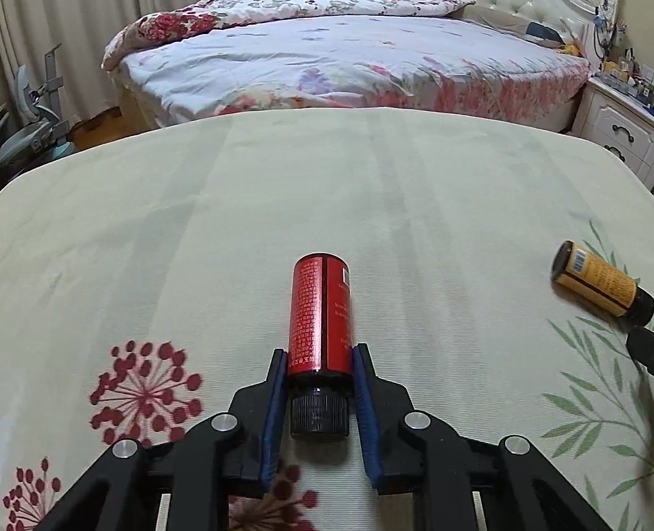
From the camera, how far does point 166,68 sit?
539 millimetres

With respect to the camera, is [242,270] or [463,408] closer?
[463,408]

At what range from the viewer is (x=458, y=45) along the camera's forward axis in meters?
0.675

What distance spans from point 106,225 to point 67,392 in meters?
0.116

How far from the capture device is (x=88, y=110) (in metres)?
1.818

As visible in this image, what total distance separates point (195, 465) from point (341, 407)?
5.4cm

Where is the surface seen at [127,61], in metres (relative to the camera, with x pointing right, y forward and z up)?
(-0.627, 0.768, 0.658)

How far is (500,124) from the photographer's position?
27.1 centimetres

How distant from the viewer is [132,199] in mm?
201

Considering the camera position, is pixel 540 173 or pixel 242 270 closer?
pixel 242 270

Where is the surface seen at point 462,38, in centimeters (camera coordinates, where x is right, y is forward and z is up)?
(41.6, 77.7, 69.5)

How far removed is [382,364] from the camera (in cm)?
12.5

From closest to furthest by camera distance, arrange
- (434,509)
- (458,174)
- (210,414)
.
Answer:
(434,509) → (210,414) → (458,174)

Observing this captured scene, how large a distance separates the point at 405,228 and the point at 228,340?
0.107 metres

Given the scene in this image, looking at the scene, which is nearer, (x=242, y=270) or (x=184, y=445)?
(x=184, y=445)

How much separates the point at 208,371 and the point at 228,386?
11mm

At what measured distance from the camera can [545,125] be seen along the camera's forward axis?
0.917 metres

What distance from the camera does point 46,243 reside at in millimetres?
178

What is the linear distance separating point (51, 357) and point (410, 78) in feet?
1.774

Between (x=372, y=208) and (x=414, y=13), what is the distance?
1.511m

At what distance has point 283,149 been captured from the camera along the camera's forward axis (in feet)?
0.753

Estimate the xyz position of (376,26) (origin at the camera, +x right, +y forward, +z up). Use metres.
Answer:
(0.147, 0.779, 0.698)

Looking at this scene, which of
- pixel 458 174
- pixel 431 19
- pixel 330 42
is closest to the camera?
pixel 458 174
